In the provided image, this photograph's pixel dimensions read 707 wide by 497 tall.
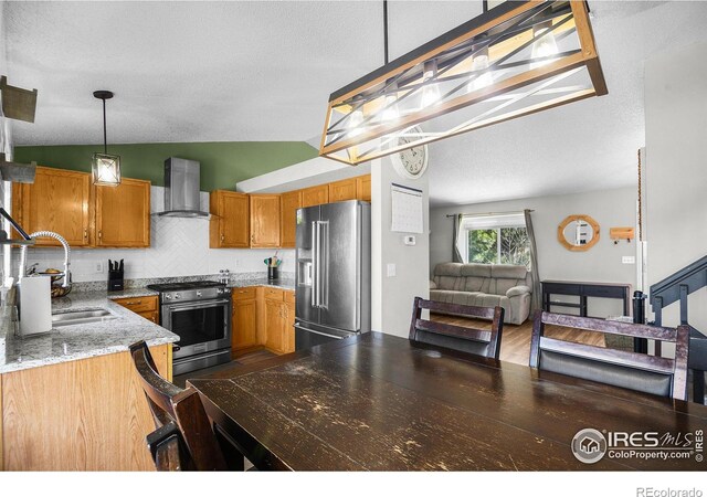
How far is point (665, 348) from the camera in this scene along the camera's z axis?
2.84 m

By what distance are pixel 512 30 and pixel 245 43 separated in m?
1.67

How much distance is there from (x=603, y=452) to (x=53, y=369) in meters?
1.96

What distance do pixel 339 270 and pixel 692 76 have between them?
122 inches

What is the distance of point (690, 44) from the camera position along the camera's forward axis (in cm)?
257

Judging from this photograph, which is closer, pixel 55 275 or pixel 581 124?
pixel 55 275

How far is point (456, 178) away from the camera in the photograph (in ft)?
18.5

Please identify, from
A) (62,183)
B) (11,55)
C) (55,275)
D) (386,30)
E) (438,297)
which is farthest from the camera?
(438,297)

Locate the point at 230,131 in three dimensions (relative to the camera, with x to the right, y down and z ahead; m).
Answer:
(-1.44, -1.36, 3.97)

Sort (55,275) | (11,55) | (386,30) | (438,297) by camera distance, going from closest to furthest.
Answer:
(386,30), (11,55), (55,275), (438,297)

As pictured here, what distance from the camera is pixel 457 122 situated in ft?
12.7

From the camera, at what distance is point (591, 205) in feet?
20.1

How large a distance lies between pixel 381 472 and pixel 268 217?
4.06 meters

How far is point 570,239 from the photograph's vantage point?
633 cm

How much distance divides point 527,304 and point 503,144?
3.05 meters

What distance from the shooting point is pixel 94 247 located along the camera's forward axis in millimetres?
3496

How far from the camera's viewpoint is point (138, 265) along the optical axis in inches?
155

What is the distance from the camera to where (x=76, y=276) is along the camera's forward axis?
3.56m

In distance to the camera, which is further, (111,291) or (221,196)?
(221,196)

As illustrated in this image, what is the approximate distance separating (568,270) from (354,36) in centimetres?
607

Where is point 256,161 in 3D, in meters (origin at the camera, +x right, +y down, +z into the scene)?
(-1.37, -1.23, 4.82)

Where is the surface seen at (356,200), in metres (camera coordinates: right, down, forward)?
(0.02, -0.42, 2.96)
